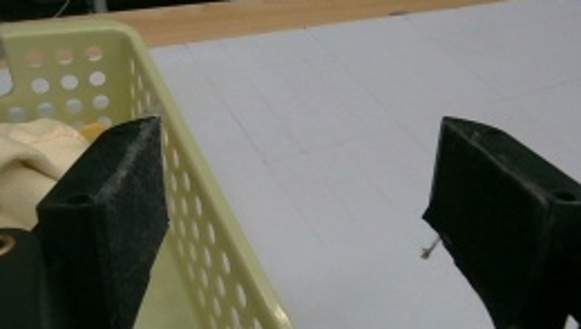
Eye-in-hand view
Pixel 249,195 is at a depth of 307 mm.
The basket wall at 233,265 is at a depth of 177 mm.
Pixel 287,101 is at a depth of 383 mm.
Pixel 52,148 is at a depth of 224 mm.
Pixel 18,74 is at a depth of 257 mm.
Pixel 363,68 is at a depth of 432 mm.
